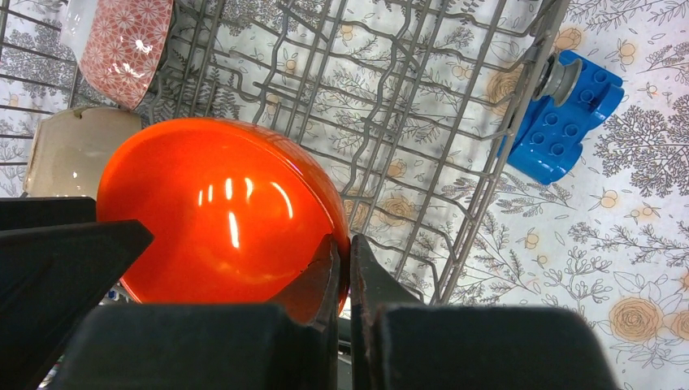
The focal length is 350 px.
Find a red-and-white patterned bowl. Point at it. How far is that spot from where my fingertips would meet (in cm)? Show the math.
Where the fingertips would meet: at (345, 242), depth ≈ 14.9 cm
Red-and-white patterned bowl: at (118, 54), depth ≈ 25.8 cm
Forward = object depth − fingertip depth = 25.8 − 14.9 = 10.9 cm
Right of the fingertips ≈ -17.0 cm
Down from the fingertips ≈ -12.6 cm
Straight-line distance = √(forward² + right² + down²) = √(10.9² + (-17.0)² + (-12.6)²) = 23.8 cm
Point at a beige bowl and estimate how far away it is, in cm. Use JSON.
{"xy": [82, 134], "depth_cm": 27.4}
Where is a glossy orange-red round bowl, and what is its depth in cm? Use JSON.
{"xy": [231, 194], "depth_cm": 17.1}
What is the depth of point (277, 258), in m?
0.178
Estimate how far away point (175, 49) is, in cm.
34.5
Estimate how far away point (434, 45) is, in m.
0.300
